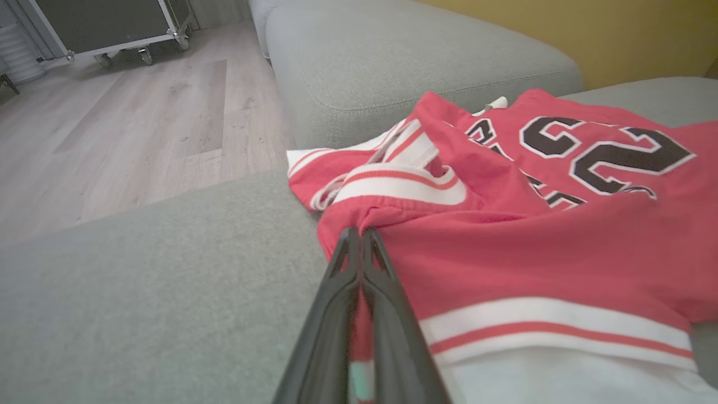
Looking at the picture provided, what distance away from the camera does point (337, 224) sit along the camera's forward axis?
12.1 centimetres

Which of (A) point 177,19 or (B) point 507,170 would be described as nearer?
(B) point 507,170

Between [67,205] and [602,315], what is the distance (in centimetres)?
126.8

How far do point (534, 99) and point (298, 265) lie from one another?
0.323 metres

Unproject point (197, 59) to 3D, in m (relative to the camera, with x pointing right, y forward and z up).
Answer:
(-1.117, 1.849, 1.074)

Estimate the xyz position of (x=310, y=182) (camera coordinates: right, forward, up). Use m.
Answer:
(-0.041, 0.228, 0.027)

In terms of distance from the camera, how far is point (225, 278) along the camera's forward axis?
0.170m

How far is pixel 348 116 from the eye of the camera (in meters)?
0.439

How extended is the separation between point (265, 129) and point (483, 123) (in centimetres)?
100.6

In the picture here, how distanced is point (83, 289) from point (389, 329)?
22.4 cm

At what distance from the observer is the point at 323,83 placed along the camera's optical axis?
1.594 feet

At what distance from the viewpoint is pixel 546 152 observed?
8.30 inches

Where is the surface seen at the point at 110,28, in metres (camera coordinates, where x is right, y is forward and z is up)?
(-1.595, 1.648, 1.193)

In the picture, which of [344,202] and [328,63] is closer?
[344,202]

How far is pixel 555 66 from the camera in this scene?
20.44 inches

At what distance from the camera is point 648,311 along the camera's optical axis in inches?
4.17

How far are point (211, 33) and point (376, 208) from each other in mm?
3119

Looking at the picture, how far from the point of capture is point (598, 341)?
0.097 metres

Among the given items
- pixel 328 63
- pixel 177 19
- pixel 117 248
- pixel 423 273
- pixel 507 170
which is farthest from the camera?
pixel 177 19

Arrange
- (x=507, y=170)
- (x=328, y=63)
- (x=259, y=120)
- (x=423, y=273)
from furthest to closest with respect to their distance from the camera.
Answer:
(x=259, y=120) → (x=328, y=63) → (x=507, y=170) → (x=423, y=273)

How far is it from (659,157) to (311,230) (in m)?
0.250

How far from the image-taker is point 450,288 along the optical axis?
0.110 m

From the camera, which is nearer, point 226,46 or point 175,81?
point 175,81
